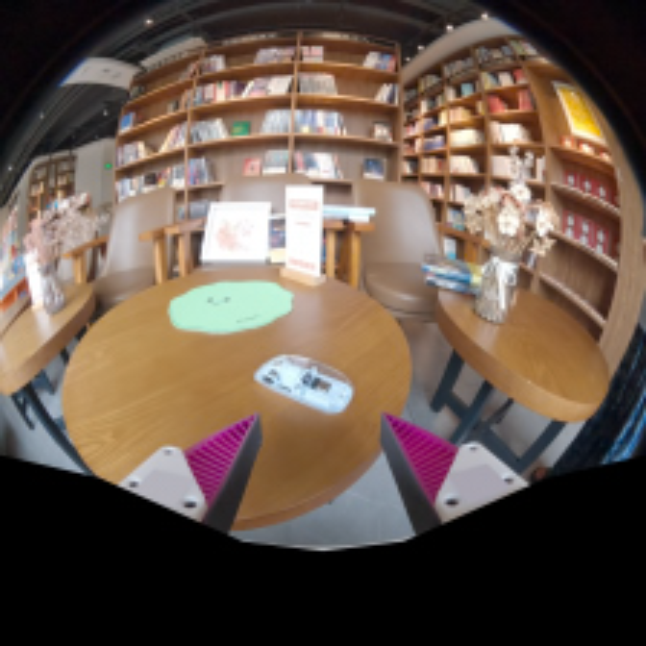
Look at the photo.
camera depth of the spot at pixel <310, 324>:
413 mm
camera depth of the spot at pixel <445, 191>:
2559 mm
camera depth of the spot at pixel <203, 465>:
88 mm
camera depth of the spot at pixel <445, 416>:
882 mm
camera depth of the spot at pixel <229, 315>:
423 mm
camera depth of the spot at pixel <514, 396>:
316 mm
